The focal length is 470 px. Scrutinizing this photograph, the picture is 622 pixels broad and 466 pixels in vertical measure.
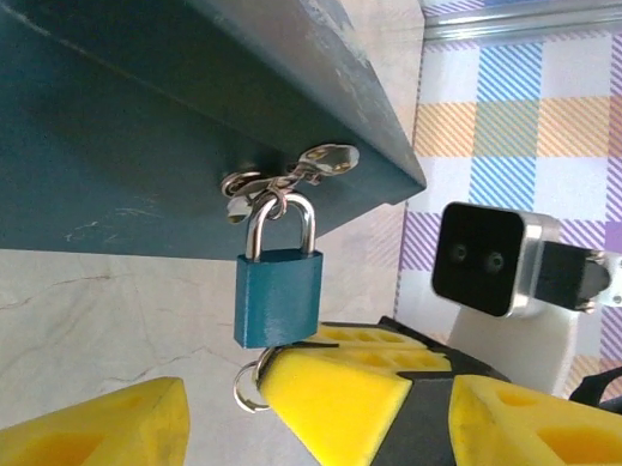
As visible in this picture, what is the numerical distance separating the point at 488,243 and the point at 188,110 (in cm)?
13.5

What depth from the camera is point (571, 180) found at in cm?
63.6

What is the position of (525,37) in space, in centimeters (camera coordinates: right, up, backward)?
(31.9, 29.1, -68.7)

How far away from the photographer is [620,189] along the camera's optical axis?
60.9 centimetres

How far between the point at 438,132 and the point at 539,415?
2.288ft

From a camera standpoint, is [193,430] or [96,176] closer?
[96,176]

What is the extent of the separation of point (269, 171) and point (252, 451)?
0.258 metres

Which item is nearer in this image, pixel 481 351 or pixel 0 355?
pixel 0 355

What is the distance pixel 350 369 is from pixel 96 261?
0.123m

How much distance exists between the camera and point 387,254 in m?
0.587

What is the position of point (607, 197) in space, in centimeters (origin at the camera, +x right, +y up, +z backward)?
(39.2, 4.8, -61.4)

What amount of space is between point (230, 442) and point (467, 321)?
0.179 metres

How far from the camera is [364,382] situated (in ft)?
0.425

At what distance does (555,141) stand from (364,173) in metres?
0.613

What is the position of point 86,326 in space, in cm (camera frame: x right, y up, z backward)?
(-9.3, -3.9, -19.5)

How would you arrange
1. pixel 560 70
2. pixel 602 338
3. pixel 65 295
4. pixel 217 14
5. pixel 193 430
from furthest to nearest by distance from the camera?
pixel 560 70
pixel 602 338
pixel 193 430
pixel 65 295
pixel 217 14

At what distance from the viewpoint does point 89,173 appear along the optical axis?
0.104m

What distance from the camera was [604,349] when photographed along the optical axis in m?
0.587

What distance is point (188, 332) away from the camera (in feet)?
0.834

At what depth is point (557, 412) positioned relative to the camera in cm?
7.3

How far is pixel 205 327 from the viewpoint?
26.7 cm

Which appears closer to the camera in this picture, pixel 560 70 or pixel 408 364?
pixel 408 364

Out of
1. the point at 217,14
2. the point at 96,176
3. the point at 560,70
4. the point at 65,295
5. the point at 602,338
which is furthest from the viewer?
the point at 560,70
